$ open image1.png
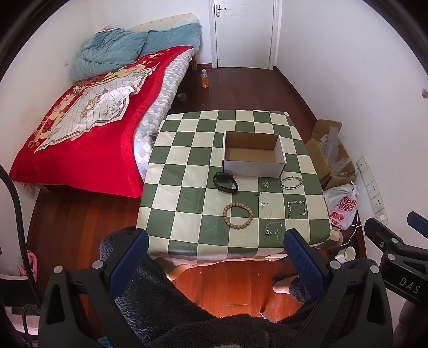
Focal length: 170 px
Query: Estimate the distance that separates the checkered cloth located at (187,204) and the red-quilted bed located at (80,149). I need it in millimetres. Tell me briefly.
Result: About 588mm.
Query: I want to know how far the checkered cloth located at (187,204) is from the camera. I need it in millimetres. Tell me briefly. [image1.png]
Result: Maybe 457mm.
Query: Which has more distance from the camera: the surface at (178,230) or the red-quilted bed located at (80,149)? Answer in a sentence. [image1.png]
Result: That's the red-quilted bed located at (80,149).
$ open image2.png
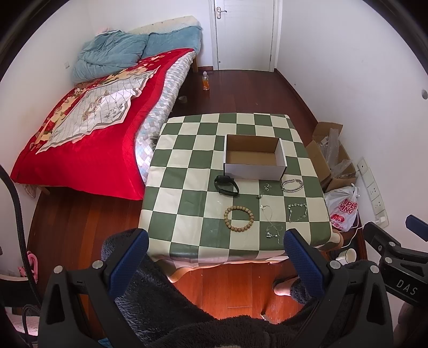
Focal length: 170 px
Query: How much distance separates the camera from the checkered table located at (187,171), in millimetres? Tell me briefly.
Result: 528mm, roughly.
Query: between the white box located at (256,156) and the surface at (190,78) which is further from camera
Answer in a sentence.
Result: It's the surface at (190,78).
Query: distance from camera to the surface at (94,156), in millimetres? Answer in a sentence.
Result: It's 572mm away.
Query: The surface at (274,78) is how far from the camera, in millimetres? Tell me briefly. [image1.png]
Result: 1853mm.
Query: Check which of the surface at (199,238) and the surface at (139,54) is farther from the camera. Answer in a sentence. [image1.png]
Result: My answer is the surface at (139,54).
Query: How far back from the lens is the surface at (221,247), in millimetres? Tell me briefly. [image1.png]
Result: Roughly 389mm from the viewpoint.
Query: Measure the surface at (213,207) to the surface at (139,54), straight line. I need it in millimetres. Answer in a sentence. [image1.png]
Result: It comes to 2069mm.
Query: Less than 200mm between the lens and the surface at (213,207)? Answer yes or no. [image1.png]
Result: No
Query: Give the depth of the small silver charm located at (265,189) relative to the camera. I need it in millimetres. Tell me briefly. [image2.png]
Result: Looks like 477mm.
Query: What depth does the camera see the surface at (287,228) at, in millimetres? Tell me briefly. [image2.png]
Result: 409mm from the camera.
